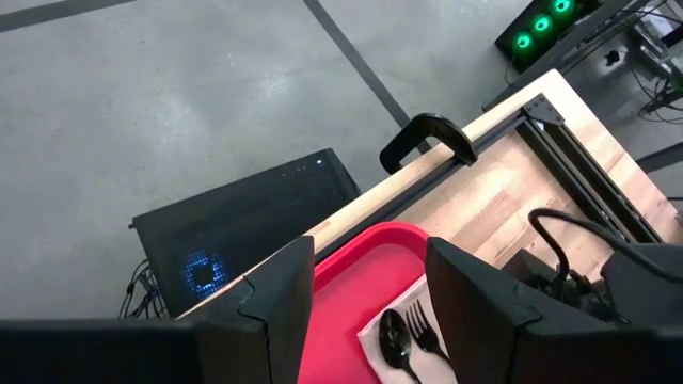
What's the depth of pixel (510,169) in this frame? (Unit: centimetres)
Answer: Around 51.6 centimetres.
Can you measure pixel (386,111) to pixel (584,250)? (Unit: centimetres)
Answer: Around 118.9 centimetres.
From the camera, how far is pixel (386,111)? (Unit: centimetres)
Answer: Around 158.7 centimetres.
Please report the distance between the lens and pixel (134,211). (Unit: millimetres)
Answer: Around 1134 millimetres.
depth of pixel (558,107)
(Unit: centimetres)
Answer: Around 59.7 centimetres.
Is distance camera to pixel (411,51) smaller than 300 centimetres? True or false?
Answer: True.
